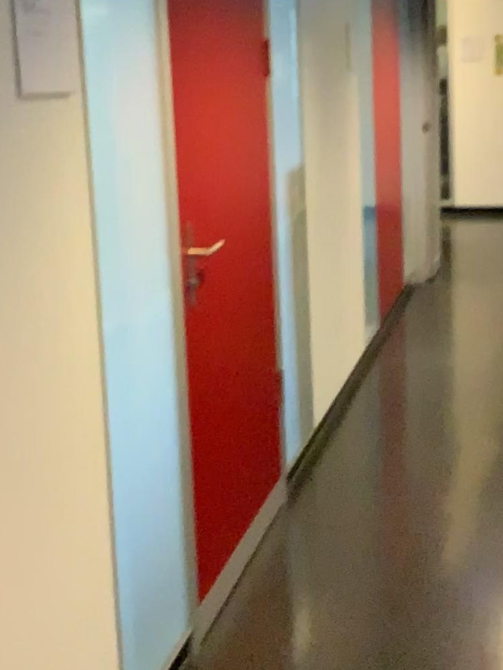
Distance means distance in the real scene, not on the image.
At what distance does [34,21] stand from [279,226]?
1882 mm

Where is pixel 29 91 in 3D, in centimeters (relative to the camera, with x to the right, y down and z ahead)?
(-40, -44, 191)

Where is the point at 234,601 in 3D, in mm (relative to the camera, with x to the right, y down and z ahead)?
(-49, 758, 3186)

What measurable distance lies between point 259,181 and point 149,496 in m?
1.23

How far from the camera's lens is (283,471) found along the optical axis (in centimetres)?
392

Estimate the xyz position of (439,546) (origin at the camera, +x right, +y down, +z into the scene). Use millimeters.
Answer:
(589, 657, 3454)

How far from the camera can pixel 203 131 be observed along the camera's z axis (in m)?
2.90

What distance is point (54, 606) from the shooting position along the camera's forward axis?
212cm

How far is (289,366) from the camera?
12.8 ft

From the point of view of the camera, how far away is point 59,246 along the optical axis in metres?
2.07

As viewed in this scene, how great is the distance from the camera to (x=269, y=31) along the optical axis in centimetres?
353

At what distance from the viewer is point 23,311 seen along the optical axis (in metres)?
1.94

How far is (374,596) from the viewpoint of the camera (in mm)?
3173

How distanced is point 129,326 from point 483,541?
5.17 ft

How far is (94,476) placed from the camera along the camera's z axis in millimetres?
2266
